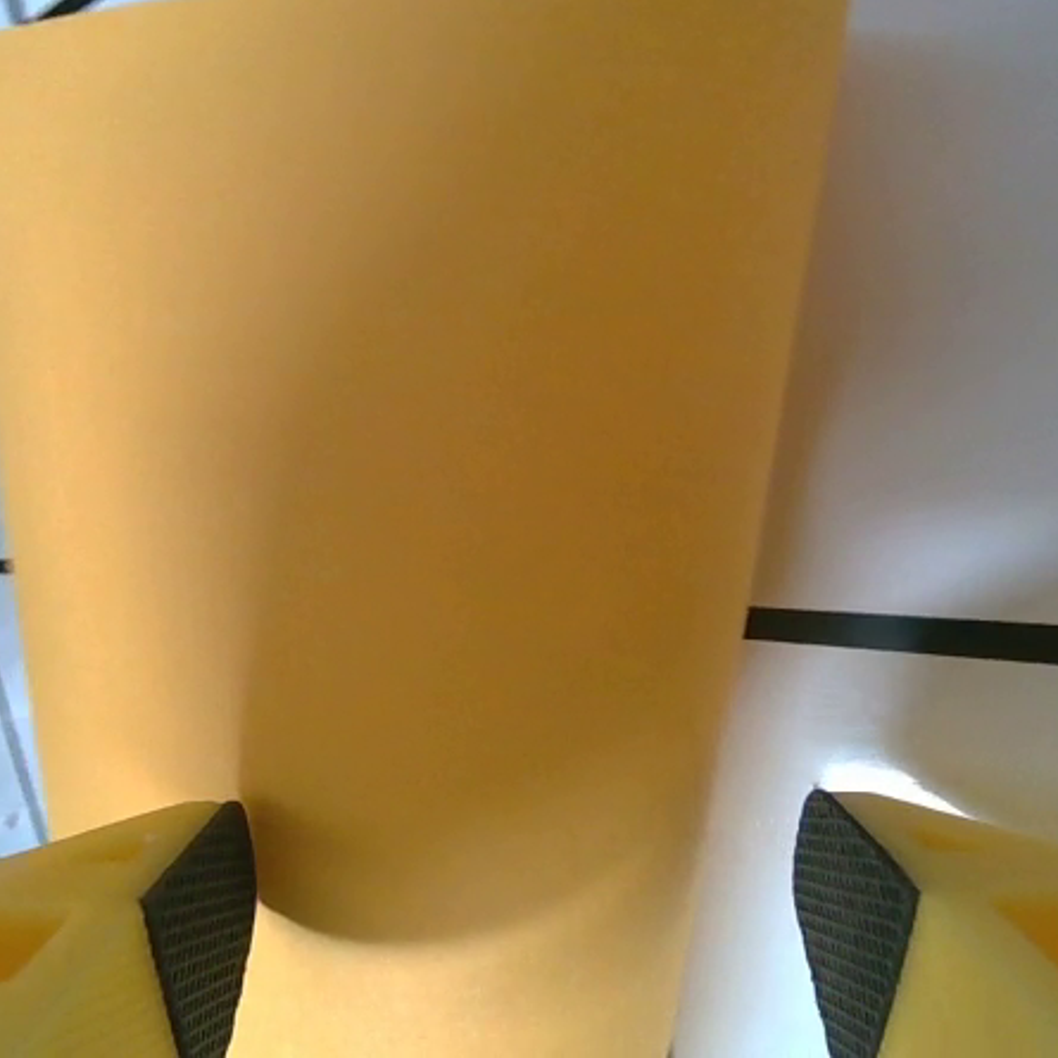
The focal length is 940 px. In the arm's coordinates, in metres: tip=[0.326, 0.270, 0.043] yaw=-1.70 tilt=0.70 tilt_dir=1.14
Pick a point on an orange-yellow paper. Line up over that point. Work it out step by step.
Orange-yellow paper: pixel (391, 284)
Spot straight below the gripper: (524, 844)
Error right in the picture ≈ -0.008 m
Error up in the picture ≈ 0.054 m
Picture right, in the arm's axes = (cos(yaw), sin(yaw)) = (cos(-1.70), sin(-1.70)) = (-0.129, -0.992)
Picture up, in the arm's axes = (-sin(yaw), cos(yaw)) = (0.992, -0.129)
Move = error right × picture right + error up × picture up = -0.008 × (-0.129, -0.992) + 0.054 × (0.992, -0.129) = (0.055, 0.001) m
Goal = tip + move = (0.326, 0.270) + (0.055, 0.001) = (0.381, 0.271) m
Length of the move = √(0.055² + 0.001²) = 0.055 m
Lined up before the move (within 0.02 m)? 0.055 ≥ 0.02, so no
